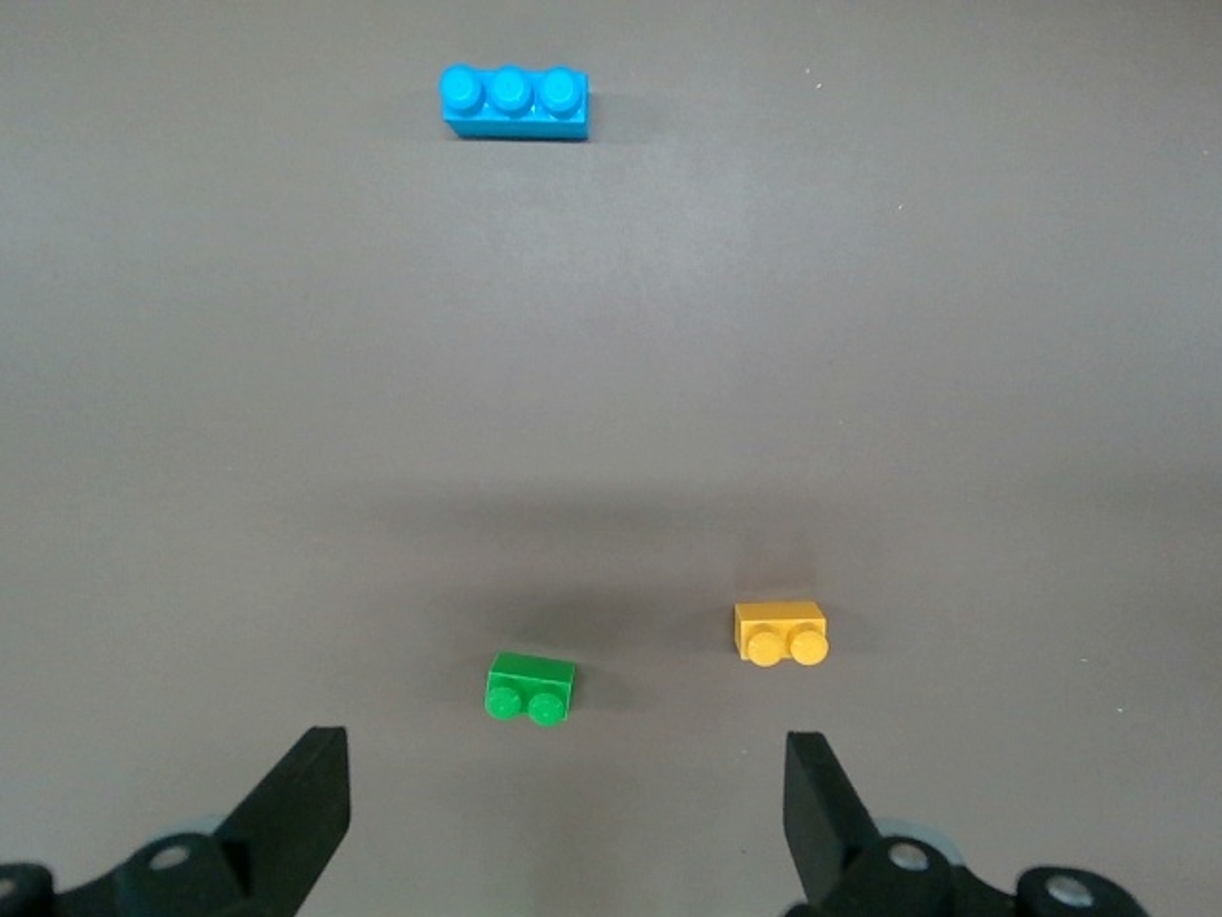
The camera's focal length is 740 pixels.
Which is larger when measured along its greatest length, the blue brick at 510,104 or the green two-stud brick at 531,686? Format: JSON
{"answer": "blue brick"}
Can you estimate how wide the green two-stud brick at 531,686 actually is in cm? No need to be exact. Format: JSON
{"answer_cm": 4}
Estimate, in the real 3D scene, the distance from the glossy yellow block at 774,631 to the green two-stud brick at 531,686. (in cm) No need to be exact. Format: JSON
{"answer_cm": 18}
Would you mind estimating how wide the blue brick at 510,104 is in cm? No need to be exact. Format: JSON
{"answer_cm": 5}
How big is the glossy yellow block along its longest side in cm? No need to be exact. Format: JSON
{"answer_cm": 6}
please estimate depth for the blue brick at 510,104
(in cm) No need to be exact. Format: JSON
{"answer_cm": 47}
